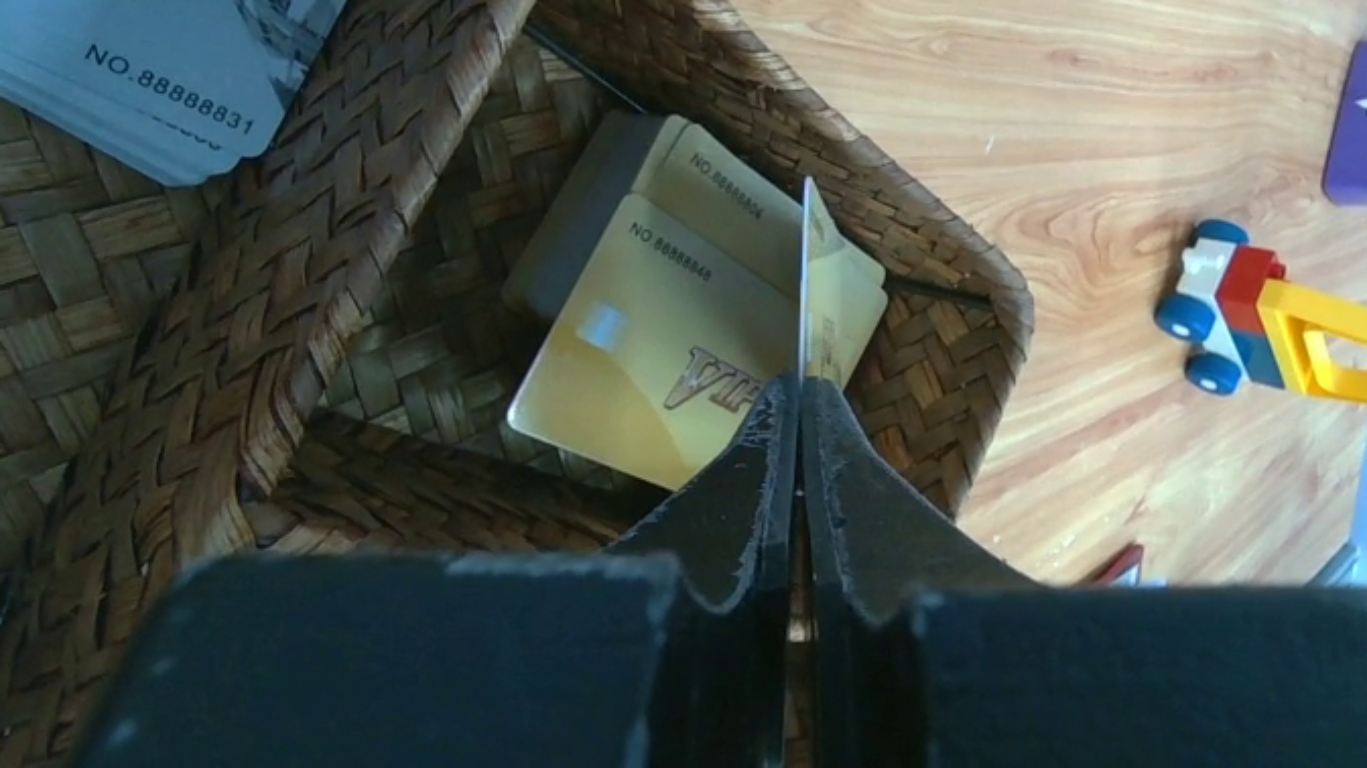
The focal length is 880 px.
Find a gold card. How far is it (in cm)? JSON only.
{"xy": [669, 342], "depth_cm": 19.7}
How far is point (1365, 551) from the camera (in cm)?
90.6
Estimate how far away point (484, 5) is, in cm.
11.5
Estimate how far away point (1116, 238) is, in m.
0.409
